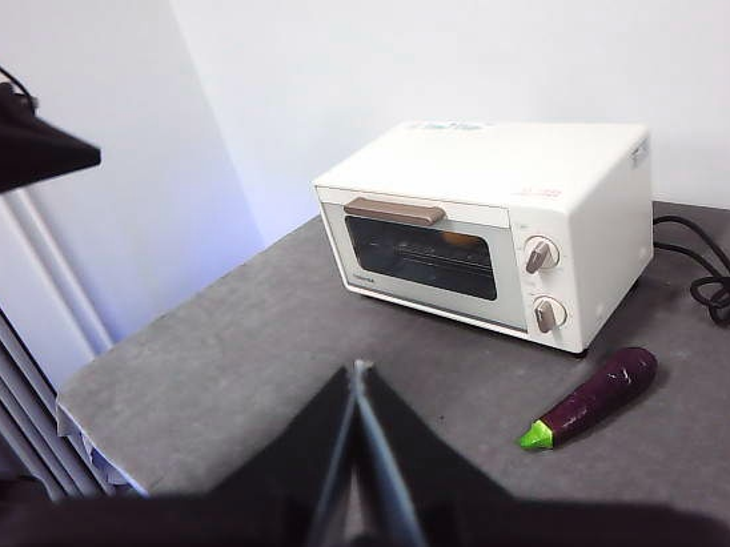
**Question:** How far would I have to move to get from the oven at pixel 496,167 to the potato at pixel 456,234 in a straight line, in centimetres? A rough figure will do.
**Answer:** 9 centimetres

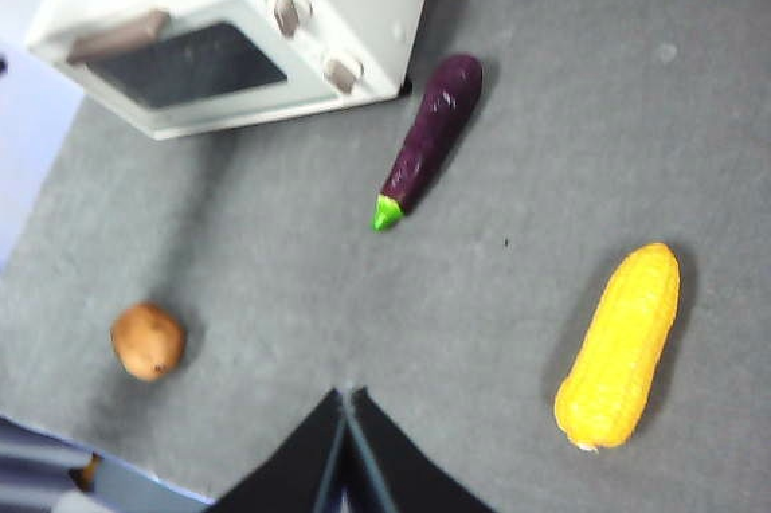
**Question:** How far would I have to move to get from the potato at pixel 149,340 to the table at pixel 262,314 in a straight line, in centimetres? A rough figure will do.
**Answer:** 11 centimetres

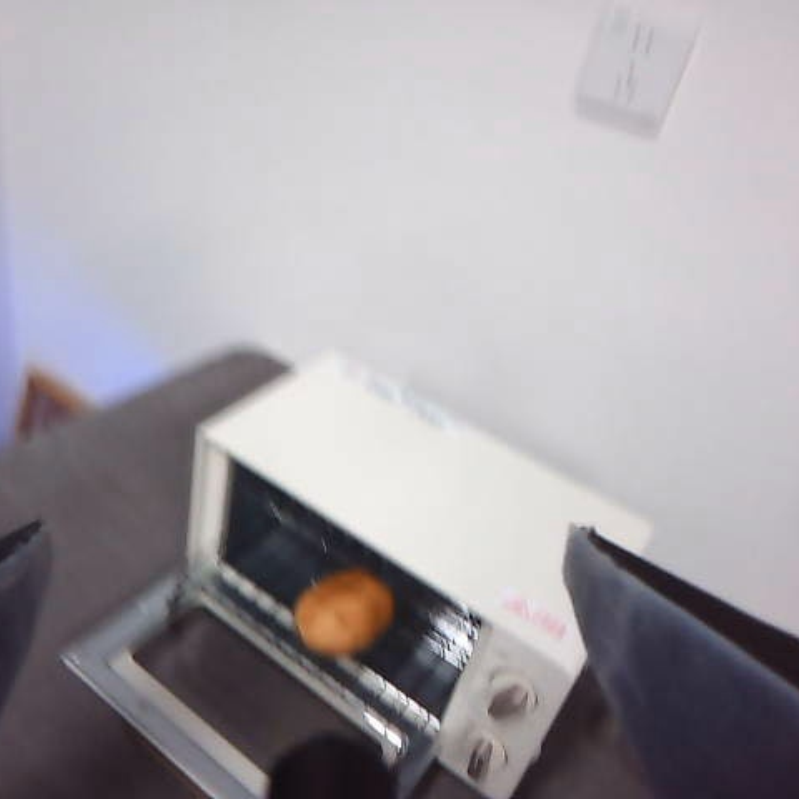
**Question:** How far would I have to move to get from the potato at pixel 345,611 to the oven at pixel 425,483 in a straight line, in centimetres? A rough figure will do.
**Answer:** 13 centimetres

